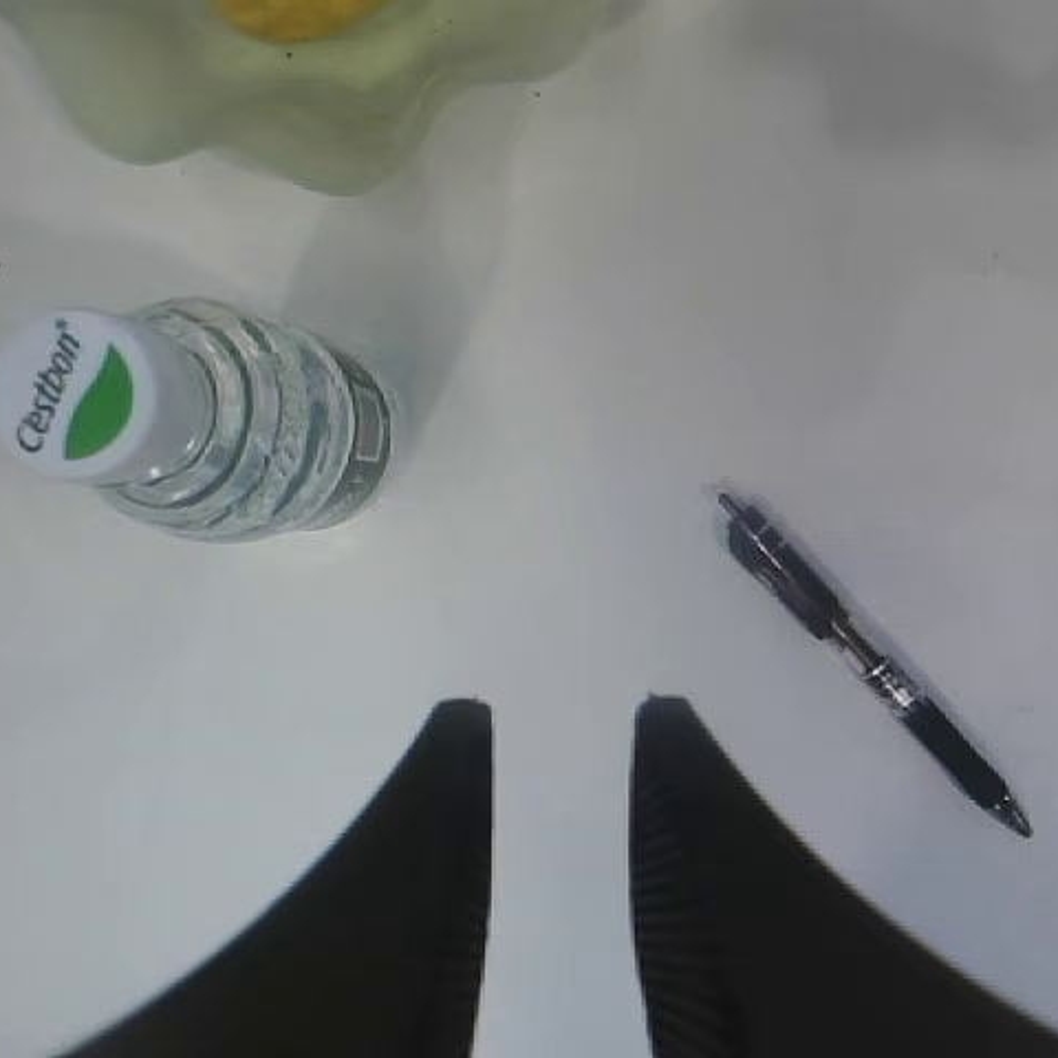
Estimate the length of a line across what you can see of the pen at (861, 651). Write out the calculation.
Physical size: about 13.9 cm
Edges: (730, 517), (1030, 825)
Size in pixels = sqrt((1030 - 730)^2 + (825 - 517)^2) = 430 px
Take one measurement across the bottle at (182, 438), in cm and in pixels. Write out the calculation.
Physical size: about 5.2 cm
Edges: (153, 526), (226, 307)
Size in pixels = sqrt((226 - 153)^2 + (526 - 307)^2) = 231 px
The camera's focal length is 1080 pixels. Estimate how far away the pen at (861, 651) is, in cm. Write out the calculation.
Distance = focal length * physical size / size in pixels = 1080 * 13.9 / 430 = 34.9 cm
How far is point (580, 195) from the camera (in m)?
0.37
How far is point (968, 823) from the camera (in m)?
0.36
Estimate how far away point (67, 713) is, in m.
0.38
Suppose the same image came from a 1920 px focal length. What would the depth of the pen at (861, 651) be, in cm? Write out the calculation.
Distance = focal length * physical size / size in pixels = 1920 * 13.9 / 430 = 62.1 cm
